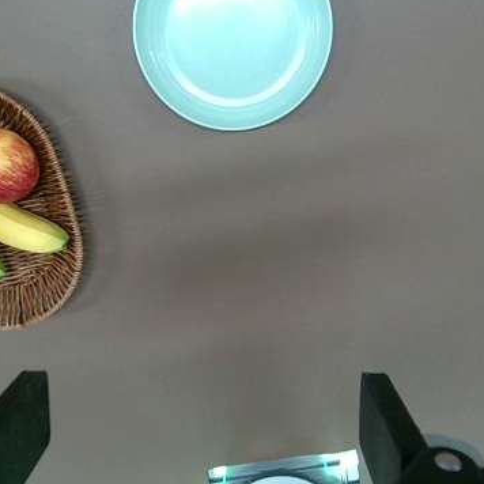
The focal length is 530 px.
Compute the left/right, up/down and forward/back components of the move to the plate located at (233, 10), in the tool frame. right 0.3 cm, then up 20.6 cm, then forward 38.8 cm
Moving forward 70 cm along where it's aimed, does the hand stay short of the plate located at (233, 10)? no
